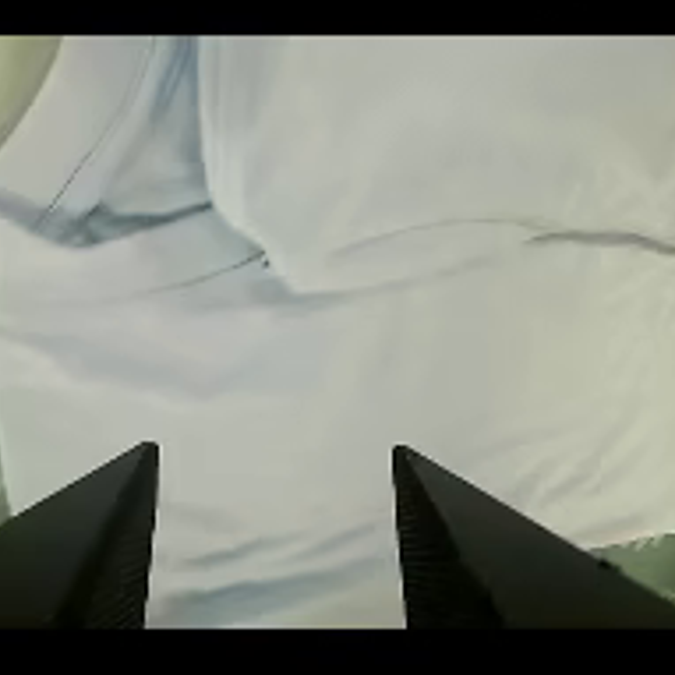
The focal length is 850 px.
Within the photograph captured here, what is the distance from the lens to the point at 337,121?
0.914ft

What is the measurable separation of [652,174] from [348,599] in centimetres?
24.5

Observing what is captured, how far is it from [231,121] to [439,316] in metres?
0.136

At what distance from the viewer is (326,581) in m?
0.404

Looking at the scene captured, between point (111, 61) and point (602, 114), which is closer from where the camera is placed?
point (111, 61)

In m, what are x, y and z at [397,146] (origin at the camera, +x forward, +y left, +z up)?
(0.298, -0.021, 0.067)

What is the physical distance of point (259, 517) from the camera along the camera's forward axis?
1.169 feet

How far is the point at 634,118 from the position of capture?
0.360m

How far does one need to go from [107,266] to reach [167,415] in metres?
0.067

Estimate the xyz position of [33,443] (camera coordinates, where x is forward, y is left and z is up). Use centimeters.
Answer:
(27.7, 10.1, -3.5)

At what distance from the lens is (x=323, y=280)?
1.020 feet

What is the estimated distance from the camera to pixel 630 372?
18.14 inches

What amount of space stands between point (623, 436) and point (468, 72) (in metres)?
0.269

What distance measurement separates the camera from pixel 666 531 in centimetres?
58.2

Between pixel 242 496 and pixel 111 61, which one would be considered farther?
pixel 242 496

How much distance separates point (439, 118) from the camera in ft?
0.992

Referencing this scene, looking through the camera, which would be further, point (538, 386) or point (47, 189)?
point (538, 386)

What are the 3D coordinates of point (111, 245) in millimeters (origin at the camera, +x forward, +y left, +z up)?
(257, 69, 28)

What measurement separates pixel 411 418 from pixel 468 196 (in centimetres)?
10.4

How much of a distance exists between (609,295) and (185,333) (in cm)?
22.3

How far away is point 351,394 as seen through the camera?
34.9 centimetres
